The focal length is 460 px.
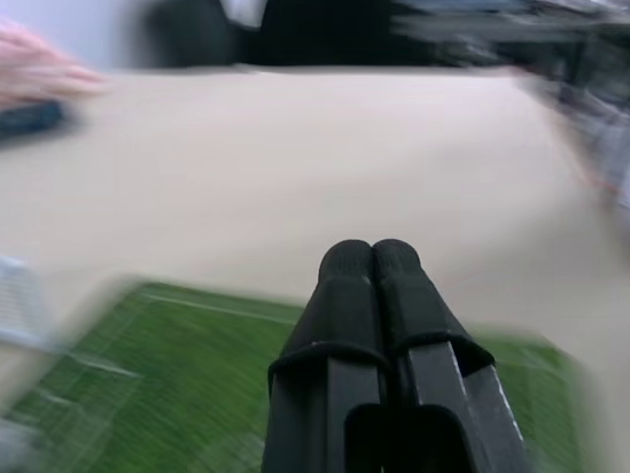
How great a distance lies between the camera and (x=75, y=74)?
63.1 cm

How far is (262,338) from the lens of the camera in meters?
0.225

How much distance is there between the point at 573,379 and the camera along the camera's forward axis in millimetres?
186

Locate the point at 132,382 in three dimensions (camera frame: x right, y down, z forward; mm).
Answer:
(-82, 66, 207)

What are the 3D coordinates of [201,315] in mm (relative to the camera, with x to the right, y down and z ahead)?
(-60, 42, 243)

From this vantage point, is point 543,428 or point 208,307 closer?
point 543,428

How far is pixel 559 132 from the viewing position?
42.9 centimetres

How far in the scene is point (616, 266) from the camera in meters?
0.247

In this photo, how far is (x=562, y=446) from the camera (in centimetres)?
16.1

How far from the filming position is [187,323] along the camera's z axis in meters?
0.238

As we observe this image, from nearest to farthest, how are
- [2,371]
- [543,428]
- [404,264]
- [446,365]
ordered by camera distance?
[446,365] → [404,264] → [543,428] → [2,371]

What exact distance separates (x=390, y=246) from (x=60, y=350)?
202mm

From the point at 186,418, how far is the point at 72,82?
59.6 centimetres

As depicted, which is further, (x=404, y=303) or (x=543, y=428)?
(x=543, y=428)

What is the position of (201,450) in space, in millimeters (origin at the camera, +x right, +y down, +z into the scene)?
(-44, 83, 175)

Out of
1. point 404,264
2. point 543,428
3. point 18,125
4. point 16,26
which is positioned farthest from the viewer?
point 16,26

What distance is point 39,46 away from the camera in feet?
2.011

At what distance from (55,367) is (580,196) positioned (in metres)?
0.345

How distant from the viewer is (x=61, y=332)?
0.238 metres

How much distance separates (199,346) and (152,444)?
2.10 inches

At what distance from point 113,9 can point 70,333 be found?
0.789 meters

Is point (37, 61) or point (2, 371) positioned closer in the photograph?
point (2, 371)

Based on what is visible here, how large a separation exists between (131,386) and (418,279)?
173 mm
